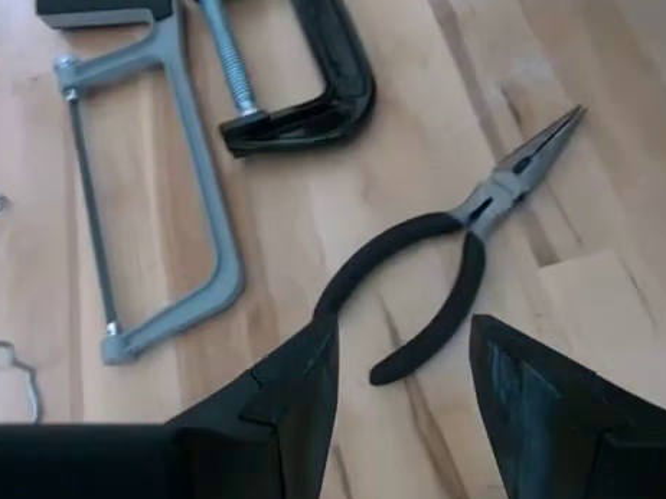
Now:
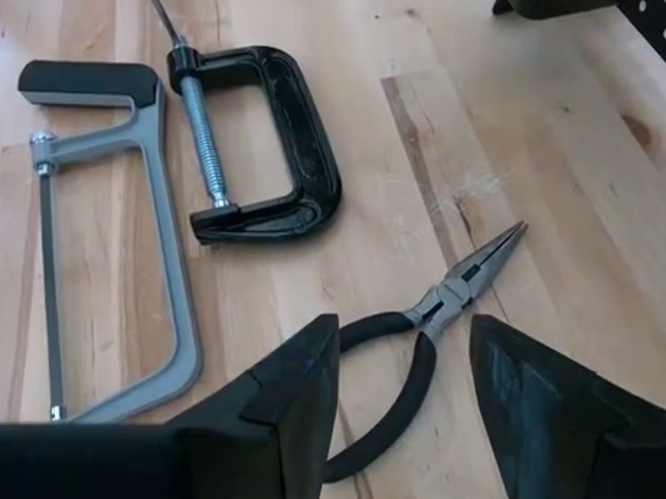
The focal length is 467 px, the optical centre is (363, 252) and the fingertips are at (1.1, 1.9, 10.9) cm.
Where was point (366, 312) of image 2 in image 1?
[409, 214]
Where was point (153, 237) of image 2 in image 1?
[185, 154]
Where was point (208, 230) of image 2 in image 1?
[239, 140]
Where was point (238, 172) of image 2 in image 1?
[265, 77]
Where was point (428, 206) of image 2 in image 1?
[472, 98]
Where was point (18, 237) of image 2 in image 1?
[57, 165]
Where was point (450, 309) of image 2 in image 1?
[500, 205]
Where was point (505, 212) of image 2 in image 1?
[559, 97]
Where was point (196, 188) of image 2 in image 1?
[224, 100]
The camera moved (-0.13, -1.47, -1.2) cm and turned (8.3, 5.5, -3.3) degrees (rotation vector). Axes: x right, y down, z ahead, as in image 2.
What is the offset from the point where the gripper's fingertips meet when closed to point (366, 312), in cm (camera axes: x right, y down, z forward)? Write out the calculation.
In image 1: (409, 214)
Lens distortion: small
Corrected for the turn = (409, 214) rotated by (-8.3, -5.5, 3.3) degrees = (364, 283)
Shift in y = 283 - 312 = -29 px
Pixels from centre = 283 - 252 = 31 px
Depth = (focal length * move down - pixels from centre * move ahead) / shift = (467 * (-1.47) - 31 * (-1.2)) / (-29) = (-686.49 - (-37.2)) / (-29) = -649.29 / (-29) = 22.4 cm
Right of the camera = (x - centre x) * depth / focal length = (366 - 363) * 22.4 / 467 = 0.1 cm
Down from the camera = (y - centre y) * depth / focal length = (312 - 252) * 22.4 / 467 = 2.9 cm
From the fingertips = (right, down, depth) - fingertips = (0.1, 2.9, 22.4) - (1.1, 1.9, 10.9) = (-1.0, 1.0, 11.5) cm
If I closed now, would that point be between the fingertips? no
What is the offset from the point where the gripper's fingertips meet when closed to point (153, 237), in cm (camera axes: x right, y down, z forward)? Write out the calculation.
In image 1: (185, 154)
Lens distortion: small
Corrected for the turn = (185, 154) rotated by (-8.3, -5.5, 3.3) degrees = (140, 209)
Shift in y = 209 - 237 = -28 px
Pixels from centre = 209 - 252 = -43 px
Depth = (focal length * move down - pixels from centre * move ahead) / shift = (467 * (-1.47) - (-43) * (-1.2)) / (-28) = (-686.49 - 51.6) / (-28) = -738.09 / (-28) = 26.4 cm
Right of the camera = (x - centre x) * depth / focal length = (153 - 363) * 26.4 / 467 = -11.9 cm
Down from the camera = (y - centre y) * depth / focal length = (237 - 252) * 26.4 / 467 = -0.8 cm
From the fingertips = (right, down, depth) - fingertips = (-11.9, -0.8, 26.4) - (1.1, 1.9, 10.9) = (-13.0, -2.7, 15.5) cm
If I closed now, would that point be between the fingertips? no
